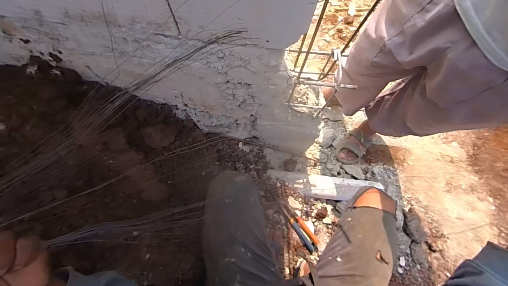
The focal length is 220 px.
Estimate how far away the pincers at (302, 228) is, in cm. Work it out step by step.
Edges: (281, 203), (316, 250)
Actual size ~ 21.2 cm
Size in the image = sqrt((316 - 281)**2 + (250 - 203)**2) = 59 px
Distance = focal length * actual size / size in the image = 220 * 21.2 / 59 = 79.1 cm
